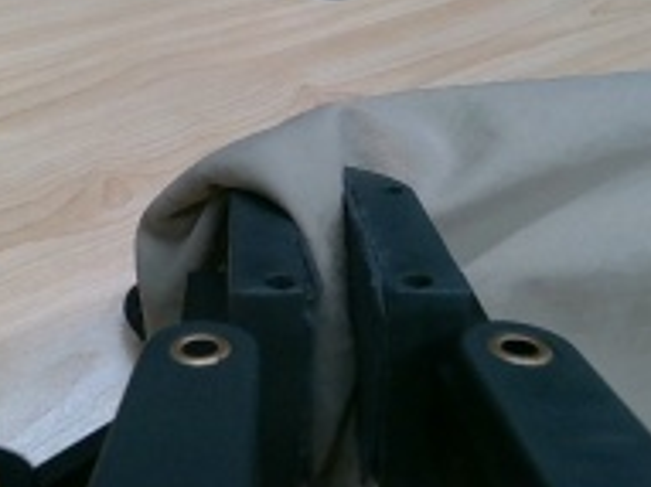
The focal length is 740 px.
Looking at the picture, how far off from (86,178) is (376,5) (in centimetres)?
19.2

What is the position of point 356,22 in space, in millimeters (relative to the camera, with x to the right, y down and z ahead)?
(15, -113, 375)

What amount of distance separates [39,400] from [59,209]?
0.246 feet

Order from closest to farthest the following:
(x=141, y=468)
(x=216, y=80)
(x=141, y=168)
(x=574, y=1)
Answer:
(x=141, y=468) < (x=141, y=168) < (x=216, y=80) < (x=574, y=1)

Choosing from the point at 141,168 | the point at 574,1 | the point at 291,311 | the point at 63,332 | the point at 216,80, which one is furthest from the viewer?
the point at 574,1

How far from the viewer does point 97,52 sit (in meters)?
0.318

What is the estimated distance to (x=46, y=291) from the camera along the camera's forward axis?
0.245 m

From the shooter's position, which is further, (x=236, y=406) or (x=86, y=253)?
(x=86, y=253)

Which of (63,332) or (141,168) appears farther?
(141,168)

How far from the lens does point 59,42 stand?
0.317m

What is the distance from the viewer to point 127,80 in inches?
12.34

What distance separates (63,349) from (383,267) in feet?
0.587

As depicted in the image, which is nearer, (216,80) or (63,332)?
(63,332)

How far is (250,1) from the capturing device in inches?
14.43

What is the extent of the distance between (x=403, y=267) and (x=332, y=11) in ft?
1.037

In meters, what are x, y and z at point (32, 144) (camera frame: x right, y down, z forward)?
(-0.116, -0.039, 0.280)

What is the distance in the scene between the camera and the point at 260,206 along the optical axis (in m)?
0.098

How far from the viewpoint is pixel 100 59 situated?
0.316m

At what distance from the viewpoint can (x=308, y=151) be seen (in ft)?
0.342

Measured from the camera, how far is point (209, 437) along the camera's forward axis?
0.061m

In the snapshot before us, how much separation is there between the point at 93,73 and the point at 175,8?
0.063m

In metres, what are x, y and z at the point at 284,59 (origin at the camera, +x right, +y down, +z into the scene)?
(-0.020, -0.087, 0.345)
